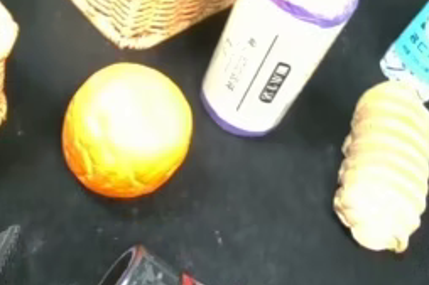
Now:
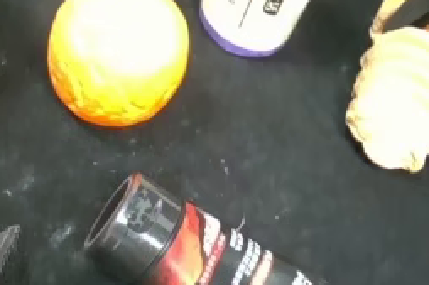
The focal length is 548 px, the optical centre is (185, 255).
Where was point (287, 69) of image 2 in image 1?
[279, 148]
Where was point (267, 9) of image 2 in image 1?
[263, 97]
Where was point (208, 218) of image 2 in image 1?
out of view
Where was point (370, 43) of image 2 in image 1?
[355, 127]
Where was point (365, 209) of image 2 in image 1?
[346, 282]
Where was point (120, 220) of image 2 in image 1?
out of view
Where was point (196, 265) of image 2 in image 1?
out of view
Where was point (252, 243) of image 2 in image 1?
out of view
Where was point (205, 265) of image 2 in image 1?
out of view
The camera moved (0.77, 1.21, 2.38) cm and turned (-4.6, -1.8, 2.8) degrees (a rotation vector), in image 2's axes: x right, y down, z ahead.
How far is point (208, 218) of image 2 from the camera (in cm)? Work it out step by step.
Match in image 1: out of view, so can't triangulate
Estimated depth ≈ 26.7 cm
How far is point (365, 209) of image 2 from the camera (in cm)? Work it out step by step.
Match in image 1: (346, 282)
Lens distortion: small
With the camera's turn undone = (346, 282) rotated by (4.6, 1.8, -2.8) degrees = (365, 230)
Shift in y = 230 − 209 = 21 px
Pixels from centre = 230 − 255 = -25 px
Depth = (focal length × move down − pixels from centre × move ahead) / shift = (548 × 1.21 − (-25) × 2.38) / 21 = (663.08 − (-59.5)) / 21 = 722.58 / 21 = 34.4 cm
